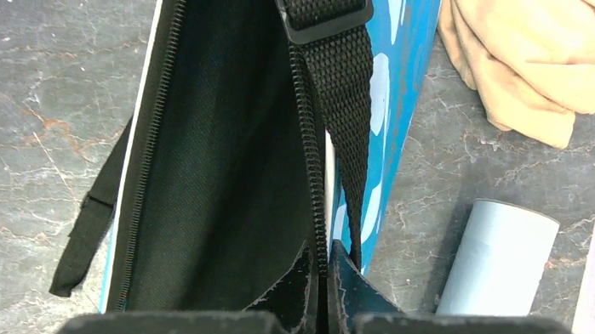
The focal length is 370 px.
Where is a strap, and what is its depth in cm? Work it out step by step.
Position in the image: (90, 227)
Edges: (63, 297), (130, 124)
Apparent span = sqrt((130 - 63)^2 + (297 - 124)^2) = 186 px
Actual span: about 13.8 cm
Distance = focal length * actual span / apparent span = 370 * 13.8 / 186 = 27.5 cm
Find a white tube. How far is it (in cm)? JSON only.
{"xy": [509, 234], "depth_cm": 27.5}
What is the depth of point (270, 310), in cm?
8.0
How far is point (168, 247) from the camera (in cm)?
18.3
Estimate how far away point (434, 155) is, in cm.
32.1
